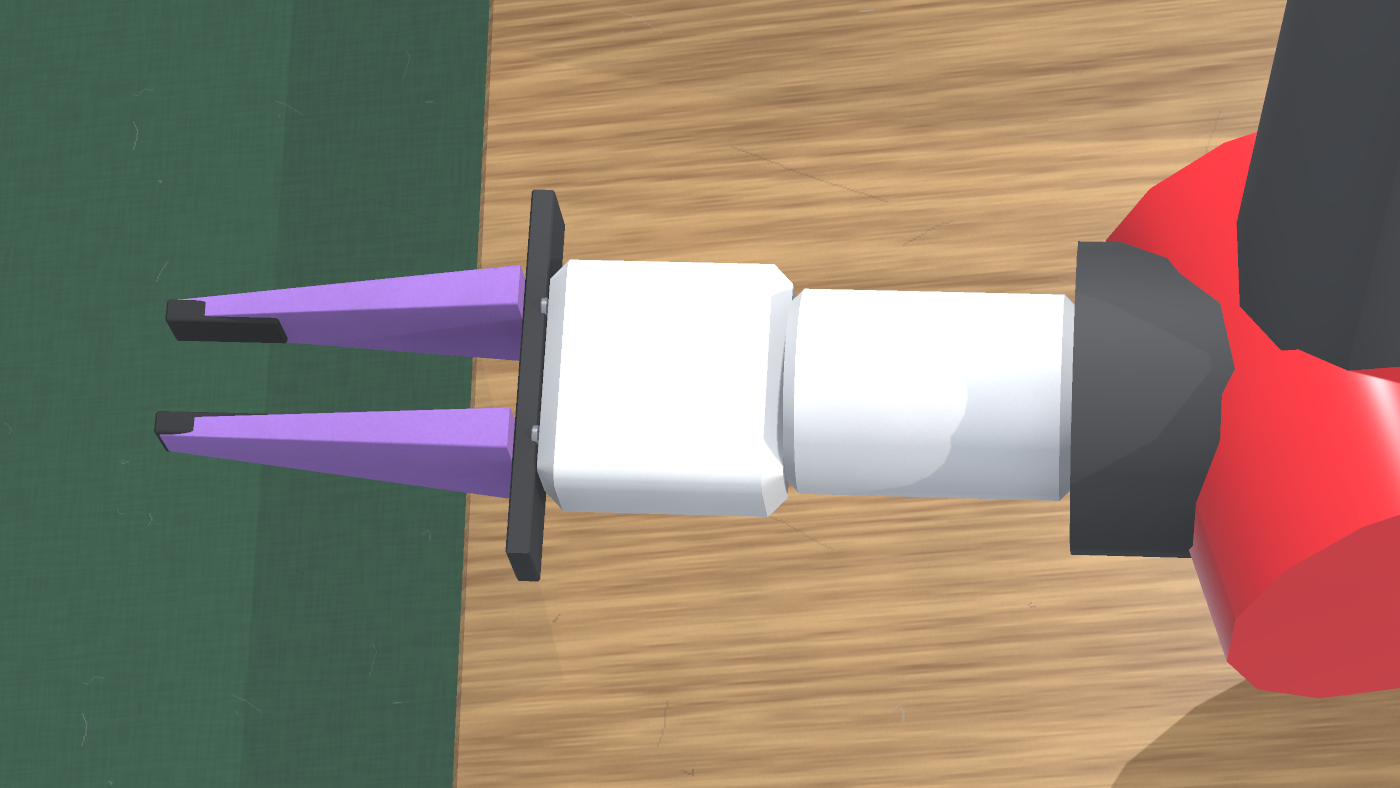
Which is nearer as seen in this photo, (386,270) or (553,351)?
(553,351)

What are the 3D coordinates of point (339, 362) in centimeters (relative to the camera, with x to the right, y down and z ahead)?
(-18.0, -1.6, 226.7)

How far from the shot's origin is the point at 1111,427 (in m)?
1.095

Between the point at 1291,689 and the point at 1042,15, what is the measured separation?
31.7cm

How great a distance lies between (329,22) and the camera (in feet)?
7.738

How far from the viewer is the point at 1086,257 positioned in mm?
1115

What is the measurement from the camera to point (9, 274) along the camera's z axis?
7.667ft

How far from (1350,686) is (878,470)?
0.431 ft

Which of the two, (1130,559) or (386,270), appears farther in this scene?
(386,270)

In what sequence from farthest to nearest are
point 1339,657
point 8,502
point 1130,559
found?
1. point 8,502
2. point 1130,559
3. point 1339,657

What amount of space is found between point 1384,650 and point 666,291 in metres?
0.199

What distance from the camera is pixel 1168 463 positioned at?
3.597ft

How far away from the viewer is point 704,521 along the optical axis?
4.369 ft

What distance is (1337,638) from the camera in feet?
3.638

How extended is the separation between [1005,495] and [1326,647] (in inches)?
3.44

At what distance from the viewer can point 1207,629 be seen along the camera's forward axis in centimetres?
127.9

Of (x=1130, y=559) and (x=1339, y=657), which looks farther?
(x=1130, y=559)

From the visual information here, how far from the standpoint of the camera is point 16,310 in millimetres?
2326

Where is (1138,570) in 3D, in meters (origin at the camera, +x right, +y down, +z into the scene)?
(0.125, 0.050, 1.292)

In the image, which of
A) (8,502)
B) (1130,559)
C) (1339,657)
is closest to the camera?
(1339,657)

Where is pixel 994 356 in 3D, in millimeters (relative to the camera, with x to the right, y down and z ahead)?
(72, -9, 1112)

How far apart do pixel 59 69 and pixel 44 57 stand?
12 millimetres

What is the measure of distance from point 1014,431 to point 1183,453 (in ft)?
0.141
